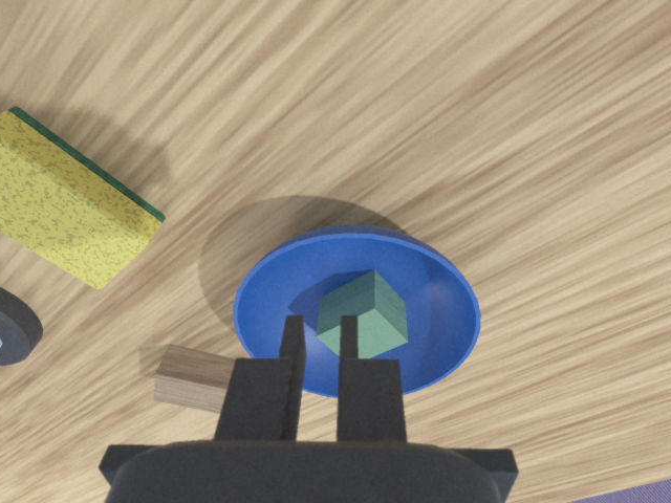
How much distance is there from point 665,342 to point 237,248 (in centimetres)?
33.5

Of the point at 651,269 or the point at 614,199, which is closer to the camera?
the point at 614,199

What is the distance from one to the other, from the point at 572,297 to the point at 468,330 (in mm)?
90

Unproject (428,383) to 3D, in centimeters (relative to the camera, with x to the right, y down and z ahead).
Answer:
(6.7, 9.5, 30.5)

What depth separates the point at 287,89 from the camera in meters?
0.22

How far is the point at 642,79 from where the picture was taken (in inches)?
8.16

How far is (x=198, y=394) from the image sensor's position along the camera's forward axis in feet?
1.17

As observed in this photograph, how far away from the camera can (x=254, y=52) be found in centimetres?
21.4

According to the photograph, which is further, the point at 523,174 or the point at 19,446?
the point at 19,446

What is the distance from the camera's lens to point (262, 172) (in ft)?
0.84

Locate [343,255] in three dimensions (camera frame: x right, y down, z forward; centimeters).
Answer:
(0.5, 0.2, 28.6)

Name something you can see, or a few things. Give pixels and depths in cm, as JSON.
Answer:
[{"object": "bowl", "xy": [341, 263], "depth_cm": 29.1}, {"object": "sponge", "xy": [50, 198], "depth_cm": 24.2}, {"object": "block", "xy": [372, 313], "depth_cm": 26.6}]

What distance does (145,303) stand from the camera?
33.6 cm

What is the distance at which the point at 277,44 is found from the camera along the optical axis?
0.21m

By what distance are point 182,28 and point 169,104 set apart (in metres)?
0.04

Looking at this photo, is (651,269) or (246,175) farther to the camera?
(651,269)

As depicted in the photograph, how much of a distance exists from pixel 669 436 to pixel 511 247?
0.31 metres

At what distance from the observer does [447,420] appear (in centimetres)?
41.5
